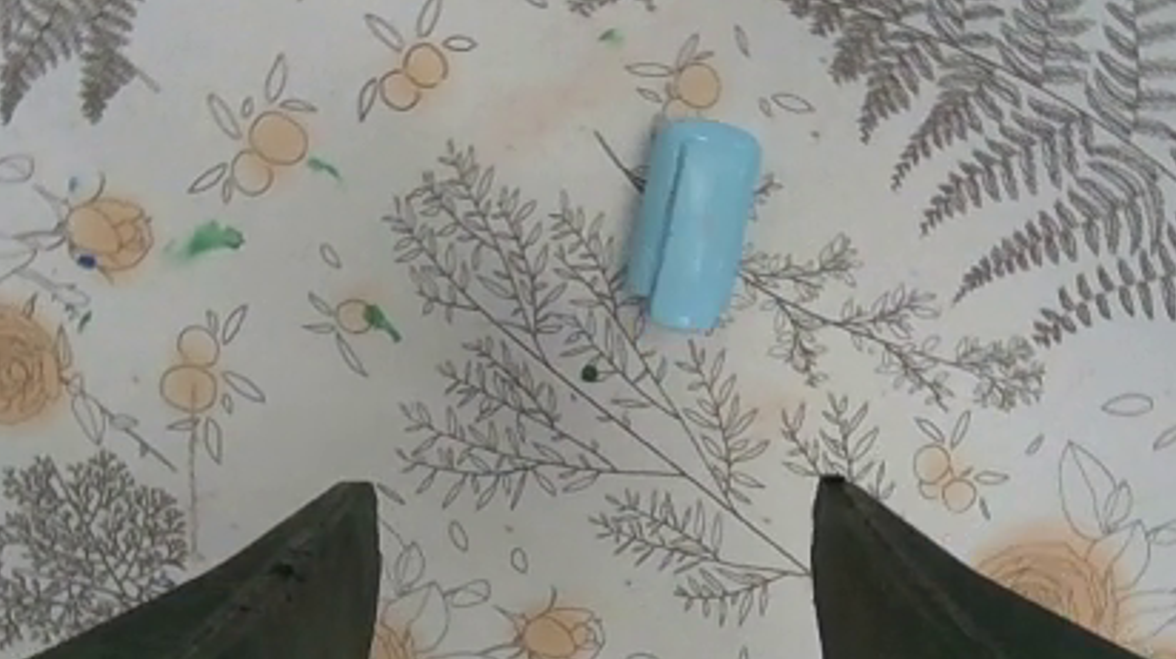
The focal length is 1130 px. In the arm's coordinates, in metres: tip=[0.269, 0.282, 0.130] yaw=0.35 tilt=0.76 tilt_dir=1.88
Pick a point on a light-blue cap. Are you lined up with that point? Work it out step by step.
Light-blue cap: pixel (703, 164)
Spot straight below the gripper: (585, 390)
Error right in the image ≈ 0.025 m
Error up in the image ≈ 0.051 m
Image right, in the arm's axes = (cos(yaw), sin(yaw)) = (cos(0.35), sin(0.35)) = (0.939, 0.343)
Image up, in the arm's axes = (-sin(yaw), cos(yaw)) = (-0.343, 0.939)
Move = error right × image right + error up × image up = 0.025 × (0.939, 0.343) + 0.051 × (-0.343, 0.939) = (0.006, 0.056) m
Target = tip + move = (0.269, 0.282) + (0.006, 0.056) = (0.275, 0.338) m
Length of the move = √(0.006² + 0.056²) = 0.056 m
Lined up (within 0.02 m)? 0.056 ≥ 0.02, so no
